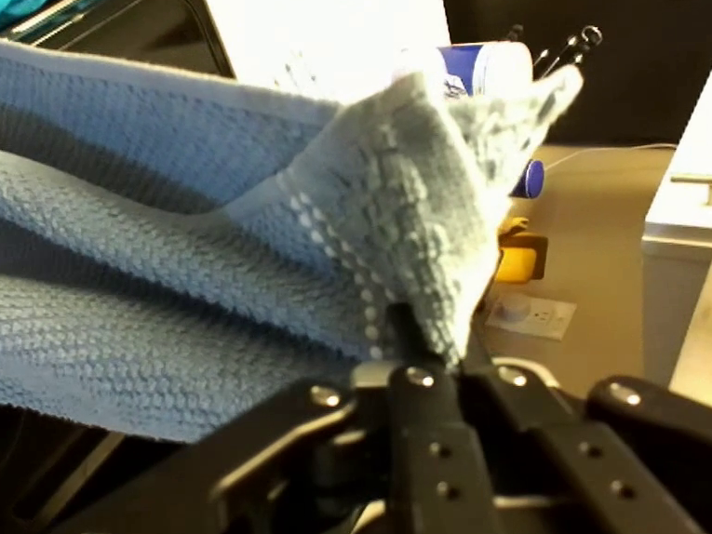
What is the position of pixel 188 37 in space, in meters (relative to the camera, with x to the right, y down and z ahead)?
(-0.205, -0.280, 0.829)

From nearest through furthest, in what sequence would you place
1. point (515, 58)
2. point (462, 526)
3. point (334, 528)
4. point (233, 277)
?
point (462, 526) → point (334, 528) → point (233, 277) → point (515, 58)

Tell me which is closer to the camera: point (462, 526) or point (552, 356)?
point (462, 526)

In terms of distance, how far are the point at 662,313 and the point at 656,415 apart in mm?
701

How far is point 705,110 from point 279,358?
0.805 metres

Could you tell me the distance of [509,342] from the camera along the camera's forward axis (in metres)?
1.067

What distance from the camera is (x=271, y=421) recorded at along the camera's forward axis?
0.113 metres

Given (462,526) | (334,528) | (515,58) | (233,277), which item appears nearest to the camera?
(462,526)

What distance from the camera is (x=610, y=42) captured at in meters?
1.254

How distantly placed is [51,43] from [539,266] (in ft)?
2.268

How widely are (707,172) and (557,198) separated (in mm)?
543

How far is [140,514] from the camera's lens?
0.292ft

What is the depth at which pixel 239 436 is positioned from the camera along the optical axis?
10.9cm

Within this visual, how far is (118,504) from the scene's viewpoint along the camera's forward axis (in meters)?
0.091

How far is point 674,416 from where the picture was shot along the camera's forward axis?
4.65 inches

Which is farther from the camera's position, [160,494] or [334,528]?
[334,528]

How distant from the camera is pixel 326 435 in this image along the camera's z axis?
117 millimetres

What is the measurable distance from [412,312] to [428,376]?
0.020m

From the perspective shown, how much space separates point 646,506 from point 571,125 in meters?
1.353

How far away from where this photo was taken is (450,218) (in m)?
0.136

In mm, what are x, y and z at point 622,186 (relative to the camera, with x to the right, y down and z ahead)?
(463, -140, 1235)

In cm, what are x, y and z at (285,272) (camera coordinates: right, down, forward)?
(-1.6, 0.1, 15.5)
